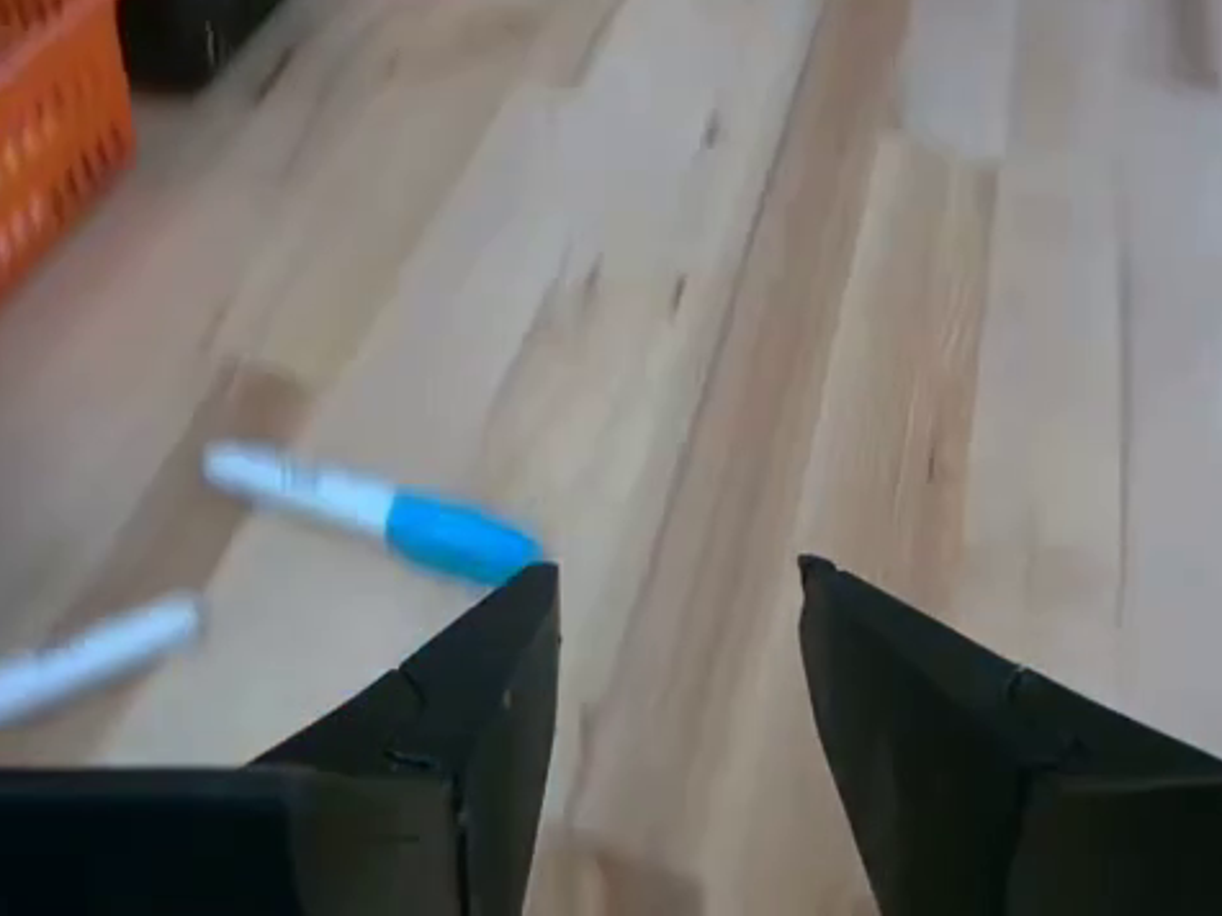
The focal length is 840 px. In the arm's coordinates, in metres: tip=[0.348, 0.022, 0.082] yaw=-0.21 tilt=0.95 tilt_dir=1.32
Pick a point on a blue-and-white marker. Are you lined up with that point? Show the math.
Blue-and-white marker: pixel (379, 515)
Spot straight below the gripper: (636, 779)
Offset right in the picture ≈ -0.063 m
Offset up in the picture ≈ 0.058 m
Picture right, in the arm's axes = (cos(yaw), sin(yaw)) = (cos(-0.21), sin(-0.21)) = (0.978, -0.208)
Picture up, in the arm's axes = (-sin(yaw), cos(yaw)) = (0.208, 0.978)
Move = offset right × picture right + offset up × picture up = -0.063 × (0.978, -0.208) + 0.058 × (0.208, 0.978) = (-0.050, 0.070) m
Goal = tip + move = (0.348, 0.022) + (-0.050, 0.070) = (0.298, 0.092) m
Distance to move = √((-0.050)² + 0.070²) = 0.086 m
Lined up (within 0.02 m)? 0.086 ≥ 0.02, so no
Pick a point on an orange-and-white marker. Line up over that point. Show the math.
Orange-and-white marker: pixel (14, 685)
Spot straight below the gripper: (636, 779)
Offset right in the picture ≈ -0.137 m
Offset up in the picture ≈ 0.016 m
Picture right, in the arm's axes = (cos(yaw), sin(yaw)) = (cos(-0.21), sin(-0.21)) = (0.978, -0.208)
Picture up, in the arm's axes = (-sin(yaw), cos(yaw)) = (0.208, 0.978)
Move = offset right × picture right + offset up × picture up = -0.137 × (0.978, -0.208) + 0.016 × (0.208, 0.978) = (-0.131, 0.044) m
Goal = tip + move = (0.348, 0.022) + (-0.131, 0.044) = (0.217, 0.066) m
Distance to move = √((-0.131)² + 0.044²) = 0.138 m
Lined up before moving (within 0.02 m)? 0.138 ≥ 0.02, so no
